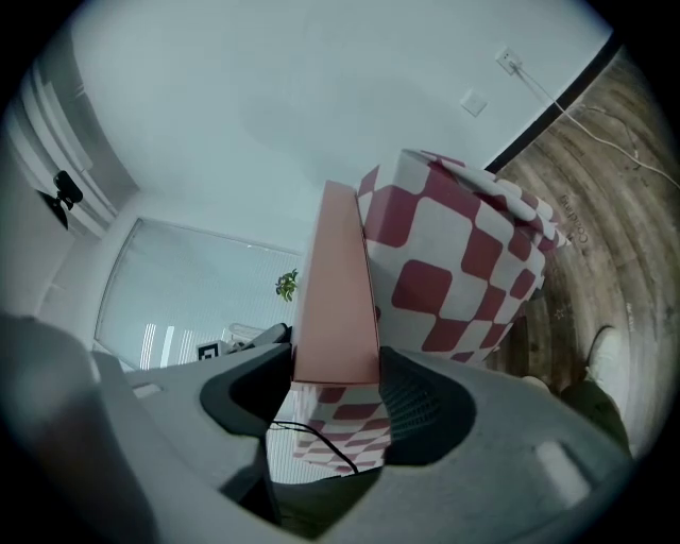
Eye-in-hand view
**Question:** Need depth of the folder at (338,287) from the camera.
**Answer:** 115 mm.

**Question:** Could you estimate how far the spot at (369,141) is from the camera?
**Answer:** 583 mm.

**Question:** Can you tell how far the spot at (439,344) is from the camera?
**Answer:** 210 mm.

**Question:** Tell me the distance from the viewpoint to the spot at (323,160).
**Answer:** 703 mm.

